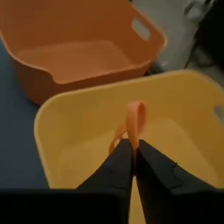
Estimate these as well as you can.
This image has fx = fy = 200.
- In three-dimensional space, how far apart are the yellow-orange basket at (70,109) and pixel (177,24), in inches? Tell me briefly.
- From the yellow-orange basket at (70,109) to pixel (177,24) it is 104.0 inches.
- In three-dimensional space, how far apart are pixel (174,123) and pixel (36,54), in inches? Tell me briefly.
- From pixel (174,123) to pixel (36,54) it is 9.2 inches.
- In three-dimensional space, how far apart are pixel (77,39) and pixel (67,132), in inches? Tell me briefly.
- From pixel (77,39) to pixel (67,132) it is 8.1 inches.
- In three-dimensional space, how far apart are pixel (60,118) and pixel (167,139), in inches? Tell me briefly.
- From pixel (60,118) to pixel (167,139) it is 5.9 inches.
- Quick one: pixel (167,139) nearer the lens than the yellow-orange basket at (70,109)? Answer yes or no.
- no
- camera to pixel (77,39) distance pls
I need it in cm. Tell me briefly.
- Seen from the camera, pixel (77,39) lies at a depth of 34.8 centimetres.
